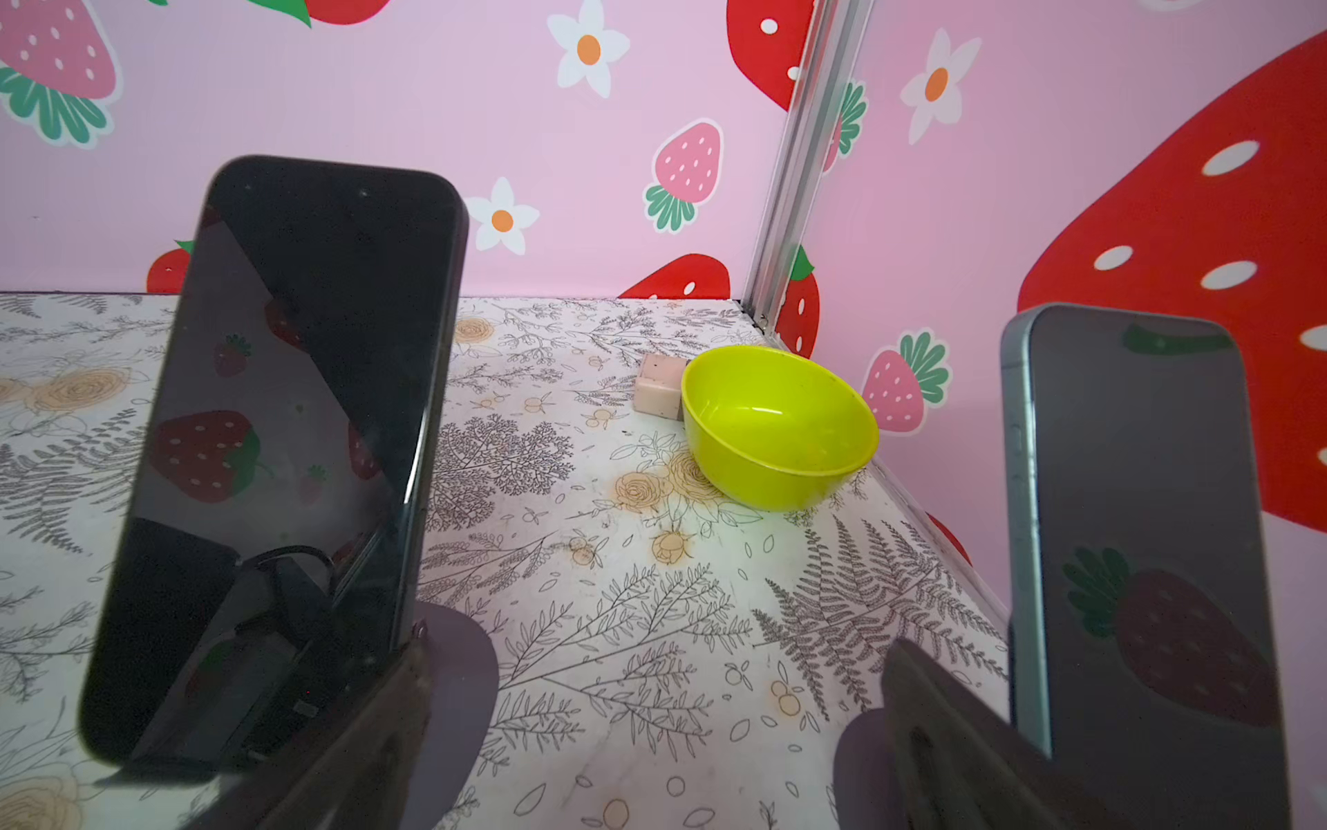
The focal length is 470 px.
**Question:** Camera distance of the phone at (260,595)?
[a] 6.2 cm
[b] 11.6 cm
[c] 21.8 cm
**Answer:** b

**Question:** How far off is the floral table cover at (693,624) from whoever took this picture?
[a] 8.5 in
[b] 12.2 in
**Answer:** a

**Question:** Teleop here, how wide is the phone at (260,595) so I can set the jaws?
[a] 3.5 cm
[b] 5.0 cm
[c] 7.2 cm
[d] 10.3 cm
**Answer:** c

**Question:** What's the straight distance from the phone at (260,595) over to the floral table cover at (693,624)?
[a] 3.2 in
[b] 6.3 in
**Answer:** b

